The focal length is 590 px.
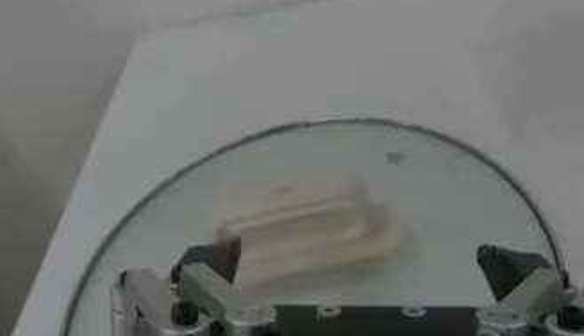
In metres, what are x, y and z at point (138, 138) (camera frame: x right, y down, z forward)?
(-0.124, -0.025, 0.485)

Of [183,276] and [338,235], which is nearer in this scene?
[183,276]

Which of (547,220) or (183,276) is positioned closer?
(183,276)

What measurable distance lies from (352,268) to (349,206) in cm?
5.1

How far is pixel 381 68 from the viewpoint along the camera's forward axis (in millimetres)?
490

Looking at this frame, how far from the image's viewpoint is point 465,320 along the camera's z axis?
165 millimetres

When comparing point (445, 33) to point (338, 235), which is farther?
point (445, 33)

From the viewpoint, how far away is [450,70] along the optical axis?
0.468m

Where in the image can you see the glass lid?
[472, 183]

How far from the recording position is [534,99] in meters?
0.421

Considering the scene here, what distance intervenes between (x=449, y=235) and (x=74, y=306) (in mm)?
223

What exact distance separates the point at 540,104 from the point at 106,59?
46.1 cm

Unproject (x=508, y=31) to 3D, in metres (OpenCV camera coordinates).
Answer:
(0.190, -0.119, 0.495)

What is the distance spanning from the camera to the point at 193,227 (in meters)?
0.384

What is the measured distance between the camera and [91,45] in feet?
2.115

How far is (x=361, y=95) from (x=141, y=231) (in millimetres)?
195

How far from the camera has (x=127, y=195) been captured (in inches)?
16.99

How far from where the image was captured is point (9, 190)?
76.9cm
